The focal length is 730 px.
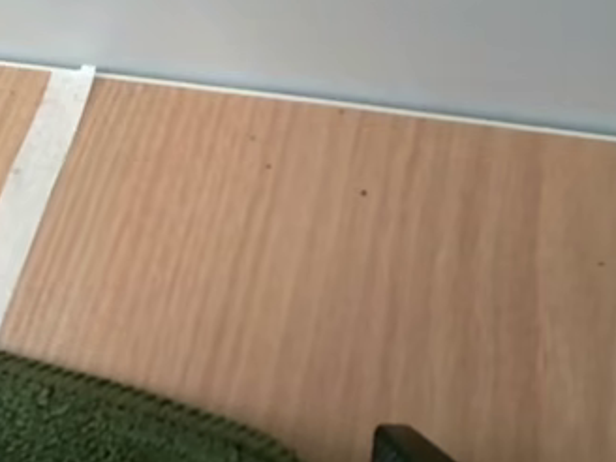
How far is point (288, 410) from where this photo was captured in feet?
0.434

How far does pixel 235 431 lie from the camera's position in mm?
132

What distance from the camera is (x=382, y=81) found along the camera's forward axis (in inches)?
5.77

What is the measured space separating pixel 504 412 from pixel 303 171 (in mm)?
60

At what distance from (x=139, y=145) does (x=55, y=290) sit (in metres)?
0.036

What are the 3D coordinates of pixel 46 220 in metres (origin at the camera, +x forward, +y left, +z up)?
(0.154, 0.057, 0.002)

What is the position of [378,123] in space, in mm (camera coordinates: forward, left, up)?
(152, -14, 22)

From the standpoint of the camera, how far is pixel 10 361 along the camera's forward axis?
0.467 feet

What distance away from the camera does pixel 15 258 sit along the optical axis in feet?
0.498

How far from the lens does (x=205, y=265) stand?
0.145m

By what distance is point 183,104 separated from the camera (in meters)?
0.160

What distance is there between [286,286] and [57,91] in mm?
74

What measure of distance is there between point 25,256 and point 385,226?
3.00 inches

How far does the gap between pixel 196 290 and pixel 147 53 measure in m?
0.053

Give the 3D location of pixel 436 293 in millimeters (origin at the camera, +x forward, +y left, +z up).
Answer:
(137, -24, -12)

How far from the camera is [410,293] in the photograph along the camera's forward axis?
0.451 feet

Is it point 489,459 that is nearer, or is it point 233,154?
point 489,459

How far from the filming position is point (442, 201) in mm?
144

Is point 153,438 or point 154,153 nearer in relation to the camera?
point 153,438

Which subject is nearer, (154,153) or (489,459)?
(489,459)

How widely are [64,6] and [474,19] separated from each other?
8.1 cm
